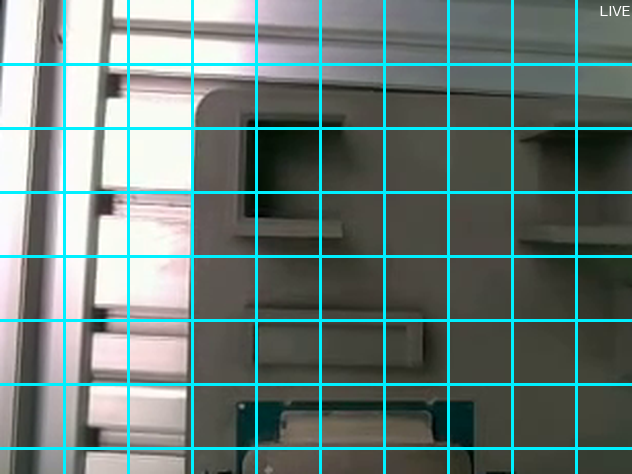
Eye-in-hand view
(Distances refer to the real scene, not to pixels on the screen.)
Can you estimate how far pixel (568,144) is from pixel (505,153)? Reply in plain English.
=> I get 2 cm.
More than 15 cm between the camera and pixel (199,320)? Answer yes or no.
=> Yes
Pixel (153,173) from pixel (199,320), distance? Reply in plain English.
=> The distance is about 5 cm.
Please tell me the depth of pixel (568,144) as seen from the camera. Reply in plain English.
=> Estimated at 27 cm.
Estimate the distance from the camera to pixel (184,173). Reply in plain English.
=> Close to 27 cm.
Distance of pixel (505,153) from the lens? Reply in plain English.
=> It's 27 cm away.
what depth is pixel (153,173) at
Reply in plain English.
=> 27 cm, roughly.
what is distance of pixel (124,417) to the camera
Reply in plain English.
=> 28 cm, roughly.
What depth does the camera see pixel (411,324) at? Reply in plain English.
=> Depth: 26 cm.
